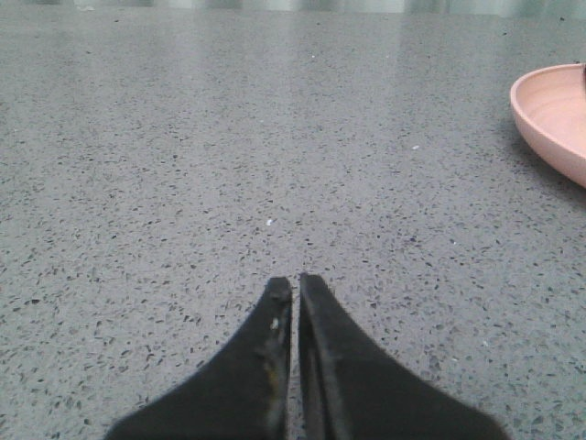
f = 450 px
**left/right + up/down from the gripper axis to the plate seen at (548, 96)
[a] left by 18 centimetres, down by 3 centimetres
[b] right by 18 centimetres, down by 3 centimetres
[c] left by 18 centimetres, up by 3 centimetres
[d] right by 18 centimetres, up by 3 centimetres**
[d] right by 18 centimetres, up by 3 centimetres

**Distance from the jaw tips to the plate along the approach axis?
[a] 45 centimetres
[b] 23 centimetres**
[b] 23 centimetres

